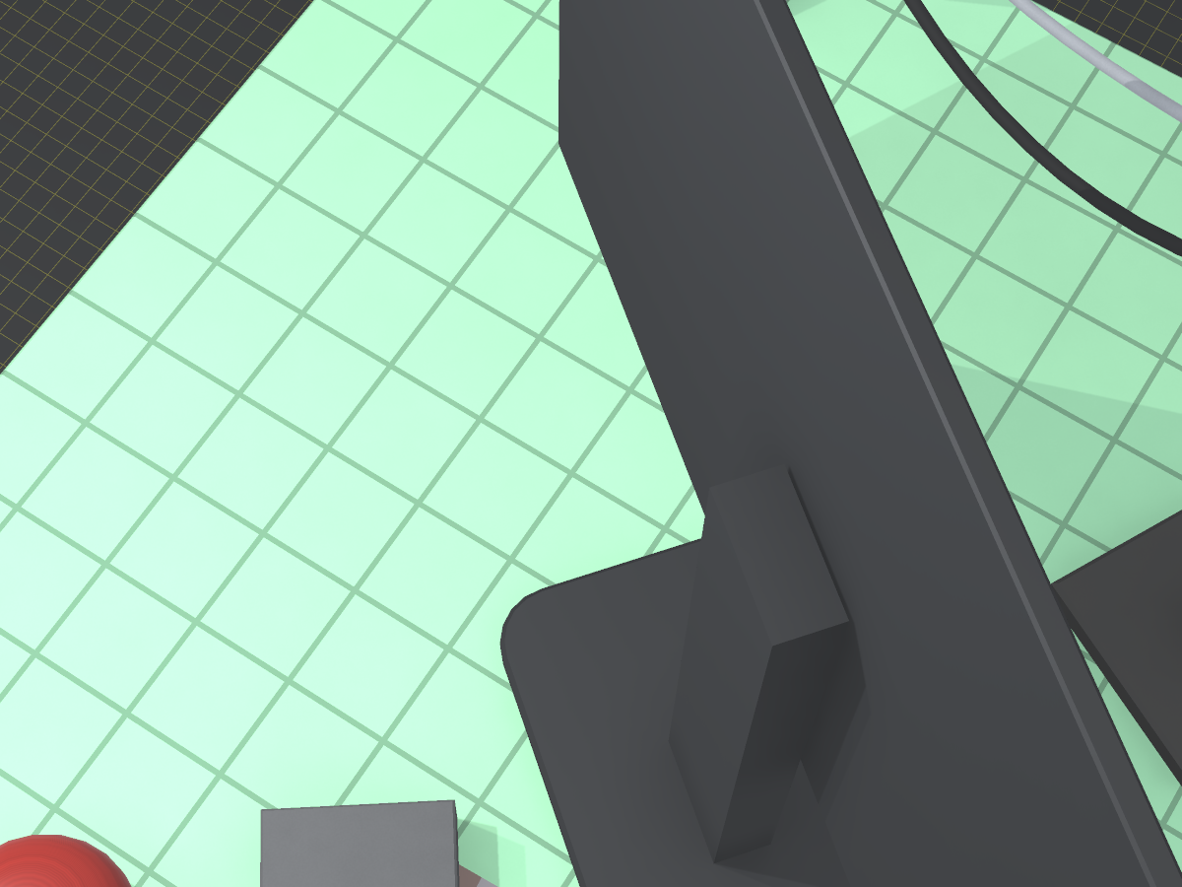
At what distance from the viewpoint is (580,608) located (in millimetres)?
977

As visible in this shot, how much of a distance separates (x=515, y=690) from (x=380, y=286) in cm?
20.9

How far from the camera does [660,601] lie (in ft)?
3.213

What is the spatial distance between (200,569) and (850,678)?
37.4 centimetres

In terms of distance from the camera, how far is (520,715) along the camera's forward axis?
0.966 m

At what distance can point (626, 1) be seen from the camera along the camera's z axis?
0.739 meters

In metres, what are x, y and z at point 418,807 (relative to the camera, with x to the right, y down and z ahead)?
(-0.070, 0.147, 0.920)

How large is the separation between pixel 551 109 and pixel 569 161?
0.174 m

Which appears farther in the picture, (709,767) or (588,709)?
(588,709)

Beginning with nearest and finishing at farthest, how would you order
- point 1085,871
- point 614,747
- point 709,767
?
point 1085,871 → point 709,767 → point 614,747

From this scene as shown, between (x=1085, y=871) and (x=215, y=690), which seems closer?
(x=1085, y=871)

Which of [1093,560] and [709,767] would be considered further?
[1093,560]

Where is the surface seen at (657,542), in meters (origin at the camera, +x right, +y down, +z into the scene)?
(0.029, 0.044, 1.002)

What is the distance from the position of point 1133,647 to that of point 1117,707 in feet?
0.089

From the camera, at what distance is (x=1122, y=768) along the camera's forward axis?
0.511 metres

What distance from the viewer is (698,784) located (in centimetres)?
90.9

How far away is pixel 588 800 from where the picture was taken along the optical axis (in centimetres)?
94.3

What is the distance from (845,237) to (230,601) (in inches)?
18.90

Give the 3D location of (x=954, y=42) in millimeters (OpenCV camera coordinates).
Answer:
(178, -196, 1113)

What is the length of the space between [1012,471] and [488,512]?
23.5cm

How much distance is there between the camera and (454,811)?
92.1 centimetres

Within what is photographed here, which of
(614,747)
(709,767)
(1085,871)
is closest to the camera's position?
(1085,871)

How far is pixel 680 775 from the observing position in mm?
948
